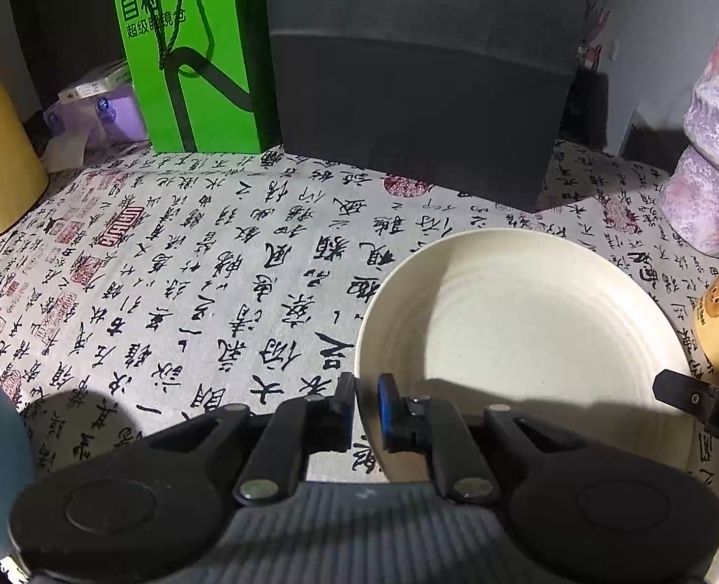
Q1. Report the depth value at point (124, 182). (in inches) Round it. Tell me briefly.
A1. The distance from the camera to point (124, 182) is 14 in.

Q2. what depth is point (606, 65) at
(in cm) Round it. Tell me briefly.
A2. The z-distance from the camera to point (606, 65) is 112 cm.

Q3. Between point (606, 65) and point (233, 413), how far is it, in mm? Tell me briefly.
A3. The 3D distance between point (233, 413) and point (606, 65) comes to 1848 mm.

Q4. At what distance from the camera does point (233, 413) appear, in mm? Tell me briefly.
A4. Measured from the camera, point (233, 413) is 88 mm away.

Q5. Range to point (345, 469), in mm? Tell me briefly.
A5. The distance between the lens and point (345, 469) is 177 mm.

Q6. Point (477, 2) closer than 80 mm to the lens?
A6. No

